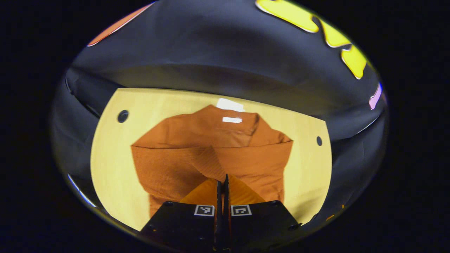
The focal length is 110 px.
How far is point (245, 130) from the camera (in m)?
0.347
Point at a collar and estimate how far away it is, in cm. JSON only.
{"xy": [232, 121], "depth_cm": 34.7}
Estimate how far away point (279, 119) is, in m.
0.406
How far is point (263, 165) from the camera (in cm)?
31.1
